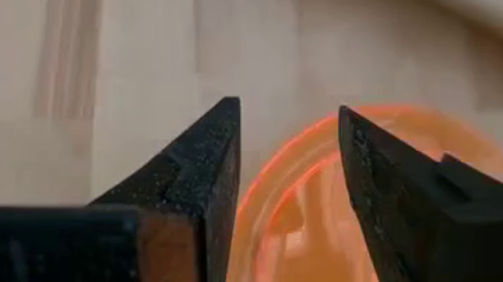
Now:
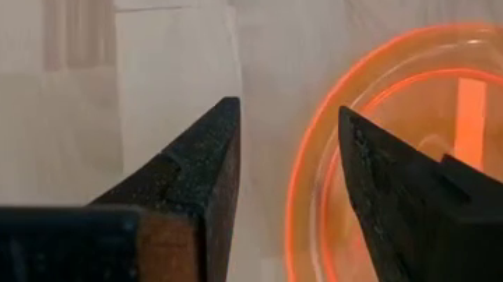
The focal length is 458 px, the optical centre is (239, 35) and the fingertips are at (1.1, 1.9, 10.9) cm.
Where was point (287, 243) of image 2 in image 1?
out of view
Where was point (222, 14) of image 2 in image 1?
[190, 79]
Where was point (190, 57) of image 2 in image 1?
[158, 114]
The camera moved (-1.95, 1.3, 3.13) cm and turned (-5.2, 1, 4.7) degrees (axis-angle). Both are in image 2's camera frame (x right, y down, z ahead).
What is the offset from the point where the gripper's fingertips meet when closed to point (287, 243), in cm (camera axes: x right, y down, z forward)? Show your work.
Same point in image 1: out of view, so can't triangulate
Depth ≈ 17.3 cm
Right of the camera = (x − centre x) × depth / focal length = (287 − 239) × 17.3 / 458 = 1.8 cm
Down from the camera = (y − centre y) × depth / focal length = (243 − 35) × 17.3 / 458 = 7.9 cm
From the fingertips = (right, down, depth) − fingertips = (1.8, 7.9, 17.3) − (1.1, 1.9, 10.9) = (0.7, 6.0, 6.4) cm
Between the fingers? no
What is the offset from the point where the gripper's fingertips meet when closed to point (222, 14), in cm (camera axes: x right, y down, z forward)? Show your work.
Same point in image 1: (190, 79)
Lens distortion: small
With the camera's turn undone = (190, 79) rotated by (5.2, -1, -4.7) degrees = (184, 42)
Parallax in x = 184 − 222 = -38 px
Pixels from centre = 184 − 239 = -55 px
Depth = (focal length × move right − pixels from centre × move ahead) / parallax = (458 × (-1.95) − (-55) × 3.13) / (-38) = (-893.1 − (-172.15)) / (-38) = -720.95 / (-38) = 19.0 cm
Right of the camera = (x − centre x) × depth / focal length = (222 − 239) × 19.0 / 458 = -0.7 cm
Down from the camera = (y − centre y) × depth / focal length = (14 − 35) × 19.0 / 458 = -0.9 cm
From the fingertips = (right, down, depth) − fingertips = (-0.7, -0.9, 19.0) − (1.1, 1.9, 10.9) = (-1.8, -2.8, 8.1) cm
Between the fingers? no
